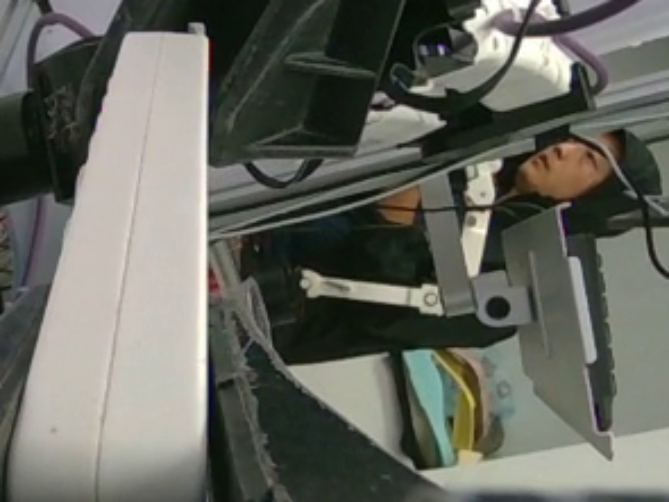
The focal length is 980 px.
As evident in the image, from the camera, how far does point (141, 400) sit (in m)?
0.095

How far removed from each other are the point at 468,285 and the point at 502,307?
3.9cm

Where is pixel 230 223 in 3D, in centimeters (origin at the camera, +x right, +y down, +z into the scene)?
(-10.3, -2.7, 94.3)

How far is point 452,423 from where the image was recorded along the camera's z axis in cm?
315.3

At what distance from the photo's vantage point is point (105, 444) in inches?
3.46

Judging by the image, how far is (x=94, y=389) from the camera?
95 mm

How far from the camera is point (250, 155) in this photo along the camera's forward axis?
0.796ft

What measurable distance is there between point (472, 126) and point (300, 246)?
1.033 metres

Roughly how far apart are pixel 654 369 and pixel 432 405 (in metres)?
0.723

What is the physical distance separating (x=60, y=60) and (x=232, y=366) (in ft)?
1.440

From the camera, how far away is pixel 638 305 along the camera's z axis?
340.9 centimetres

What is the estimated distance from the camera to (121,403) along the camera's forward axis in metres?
0.094

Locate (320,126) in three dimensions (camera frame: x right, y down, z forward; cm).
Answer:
(-0.5, -3.6, 28.2)

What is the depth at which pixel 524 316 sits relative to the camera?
95.5 cm

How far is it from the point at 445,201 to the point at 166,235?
0.851 m

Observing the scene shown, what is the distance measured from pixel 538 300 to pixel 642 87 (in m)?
0.211

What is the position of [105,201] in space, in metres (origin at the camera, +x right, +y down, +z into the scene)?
(-0.033, -0.007, 0.139)

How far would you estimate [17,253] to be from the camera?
0.633 m
